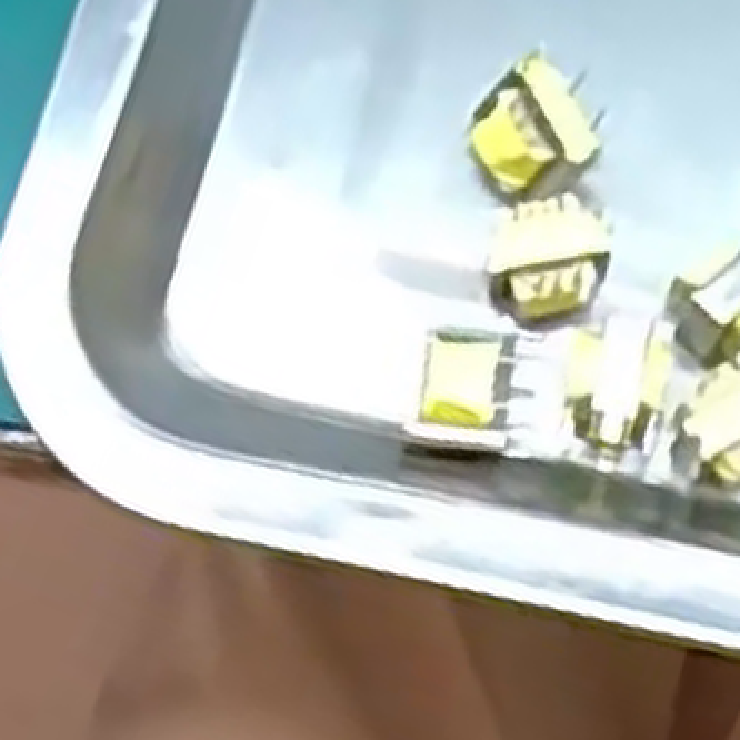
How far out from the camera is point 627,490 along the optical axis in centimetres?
28.1

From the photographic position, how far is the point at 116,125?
0.928ft

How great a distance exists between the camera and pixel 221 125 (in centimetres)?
29.5

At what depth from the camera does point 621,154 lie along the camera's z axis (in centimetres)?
29.3

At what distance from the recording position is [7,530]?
40.91 inches

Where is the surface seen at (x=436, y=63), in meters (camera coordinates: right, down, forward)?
(0.012, -0.054, 0.302)

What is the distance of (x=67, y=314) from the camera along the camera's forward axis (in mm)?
275

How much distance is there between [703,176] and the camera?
292mm

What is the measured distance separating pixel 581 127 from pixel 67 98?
0.272 ft

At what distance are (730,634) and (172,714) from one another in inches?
9.84

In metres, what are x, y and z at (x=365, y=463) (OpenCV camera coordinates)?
(-0.001, 0.015, 0.277)

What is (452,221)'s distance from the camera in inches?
11.55

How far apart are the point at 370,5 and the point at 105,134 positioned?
0.054m

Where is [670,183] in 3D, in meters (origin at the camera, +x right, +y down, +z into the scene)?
(0.051, -0.032, 0.290)

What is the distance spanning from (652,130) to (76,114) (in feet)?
0.319

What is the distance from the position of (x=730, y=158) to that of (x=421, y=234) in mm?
55

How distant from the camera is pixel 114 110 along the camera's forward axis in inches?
11.12

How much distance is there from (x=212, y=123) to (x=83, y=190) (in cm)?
2.7
